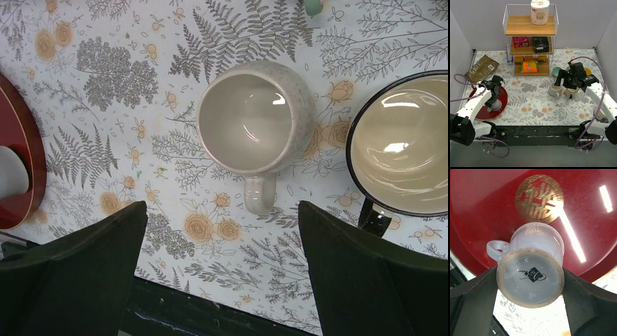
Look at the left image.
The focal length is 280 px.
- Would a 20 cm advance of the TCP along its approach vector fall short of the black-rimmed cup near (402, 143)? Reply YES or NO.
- NO.
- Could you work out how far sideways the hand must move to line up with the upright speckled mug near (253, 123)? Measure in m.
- Right: 0.030 m.
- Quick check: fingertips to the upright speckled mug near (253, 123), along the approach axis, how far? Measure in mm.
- 134 mm.
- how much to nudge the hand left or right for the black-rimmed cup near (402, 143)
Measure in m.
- Right: 0.159 m.
